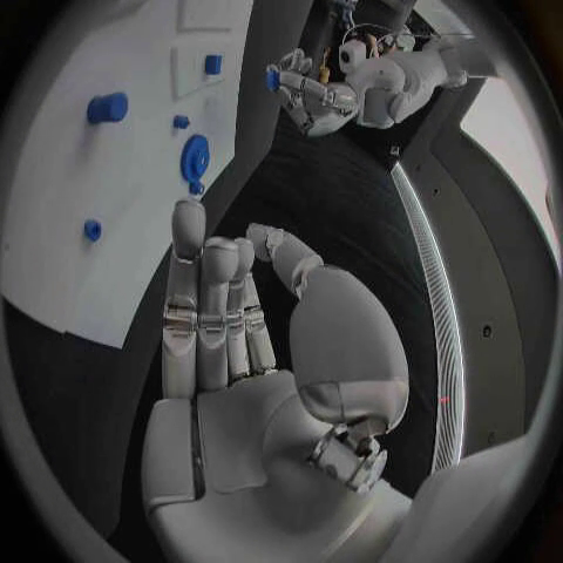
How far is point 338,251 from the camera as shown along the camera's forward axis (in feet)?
3.582

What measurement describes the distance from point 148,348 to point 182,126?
0.306 metres

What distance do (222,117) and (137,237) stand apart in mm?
219

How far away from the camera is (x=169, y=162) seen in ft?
0.511

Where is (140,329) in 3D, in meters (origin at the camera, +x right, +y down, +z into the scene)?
(-0.231, 0.064, 0.201)

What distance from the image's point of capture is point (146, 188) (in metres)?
0.135

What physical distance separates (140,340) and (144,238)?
0.493ft

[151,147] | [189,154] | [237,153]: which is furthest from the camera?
[237,153]

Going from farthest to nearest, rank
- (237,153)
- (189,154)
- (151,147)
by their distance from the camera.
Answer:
(237,153) > (189,154) > (151,147)

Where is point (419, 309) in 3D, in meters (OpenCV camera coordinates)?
(1.378, 0.217, 1.164)

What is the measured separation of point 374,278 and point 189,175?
1.273 meters

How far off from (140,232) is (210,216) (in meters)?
0.230

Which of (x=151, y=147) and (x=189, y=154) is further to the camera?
(x=189, y=154)

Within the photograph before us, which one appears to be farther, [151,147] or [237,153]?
[237,153]

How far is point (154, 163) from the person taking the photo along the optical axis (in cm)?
13.2

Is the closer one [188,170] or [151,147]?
[151,147]

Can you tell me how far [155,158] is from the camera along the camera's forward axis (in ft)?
0.430

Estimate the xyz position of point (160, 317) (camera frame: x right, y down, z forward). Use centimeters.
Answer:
(-23.7, 5.8, 26.4)

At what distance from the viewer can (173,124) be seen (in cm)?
13.1

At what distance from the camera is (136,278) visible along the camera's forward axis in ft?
0.538

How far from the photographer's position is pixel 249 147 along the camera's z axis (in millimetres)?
428

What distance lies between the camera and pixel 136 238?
0.478ft

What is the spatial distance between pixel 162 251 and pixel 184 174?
10.3 cm
